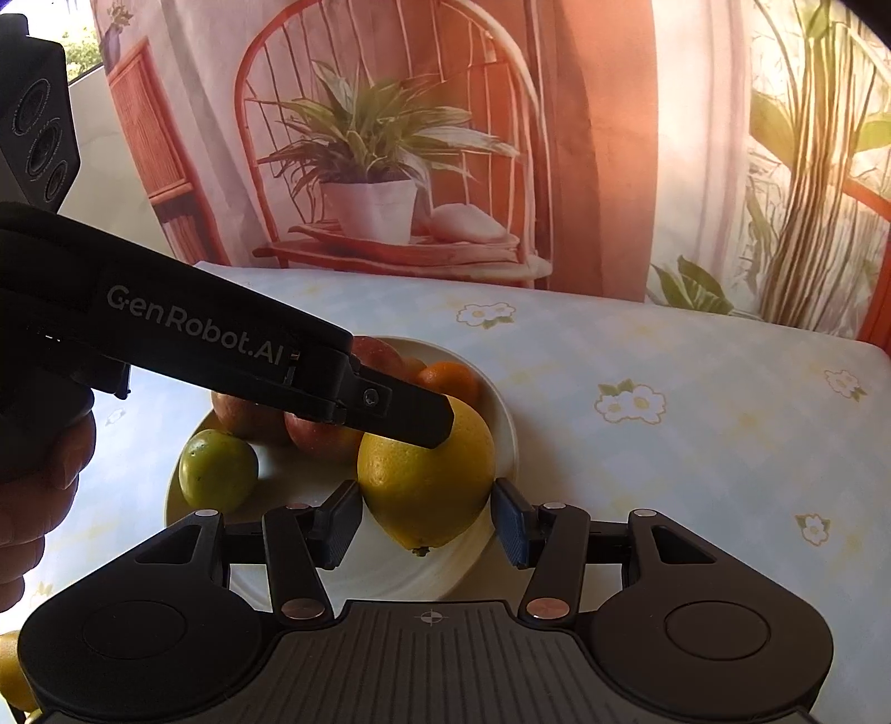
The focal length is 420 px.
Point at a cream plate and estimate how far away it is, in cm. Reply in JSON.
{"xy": [378, 569], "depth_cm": 17.9}
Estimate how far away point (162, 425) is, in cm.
28.9
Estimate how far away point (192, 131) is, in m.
0.469
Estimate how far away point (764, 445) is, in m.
0.184
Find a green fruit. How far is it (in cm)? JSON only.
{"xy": [218, 466], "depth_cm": 19.2}
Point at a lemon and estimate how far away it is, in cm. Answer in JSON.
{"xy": [425, 496], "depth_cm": 12.3}
